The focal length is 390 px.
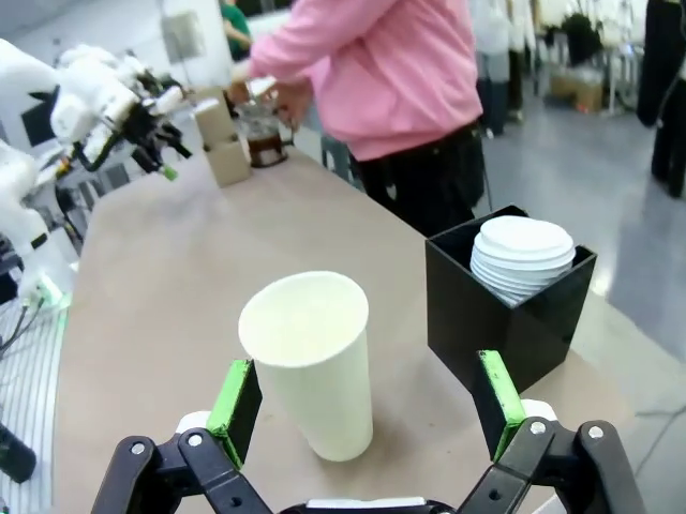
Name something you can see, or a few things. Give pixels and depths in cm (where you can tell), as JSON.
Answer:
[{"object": "cup", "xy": [312, 365], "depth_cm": 21.8}, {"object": "glass press pot", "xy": [259, 133]}, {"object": "black box", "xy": [504, 311], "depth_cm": 26.0}]

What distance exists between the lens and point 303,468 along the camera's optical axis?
1.066ft

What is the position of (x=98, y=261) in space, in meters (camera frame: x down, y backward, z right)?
(-0.008, -0.711, -0.519)

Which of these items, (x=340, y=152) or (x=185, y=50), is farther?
(x=185, y=50)

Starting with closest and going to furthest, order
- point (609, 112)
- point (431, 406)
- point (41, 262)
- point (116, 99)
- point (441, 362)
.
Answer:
point (431, 406)
point (441, 362)
point (116, 99)
point (41, 262)
point (609, 112)

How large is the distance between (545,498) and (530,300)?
172 mm

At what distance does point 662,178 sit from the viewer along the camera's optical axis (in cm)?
212.7

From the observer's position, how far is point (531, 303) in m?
0.26

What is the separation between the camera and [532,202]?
7.325ft

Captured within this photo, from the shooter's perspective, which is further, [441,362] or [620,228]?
[620,228]

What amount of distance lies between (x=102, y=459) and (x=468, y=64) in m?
0.84

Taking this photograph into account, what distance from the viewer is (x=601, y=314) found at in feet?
4.73

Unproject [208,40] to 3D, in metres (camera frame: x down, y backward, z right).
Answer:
(-3.705, -5.390, -2.218)

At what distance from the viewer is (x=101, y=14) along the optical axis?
4.35 meters

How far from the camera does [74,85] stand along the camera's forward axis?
58.6cm

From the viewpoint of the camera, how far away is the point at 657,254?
1641mm

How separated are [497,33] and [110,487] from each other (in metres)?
3.47

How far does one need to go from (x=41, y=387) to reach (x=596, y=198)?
2.86 metres
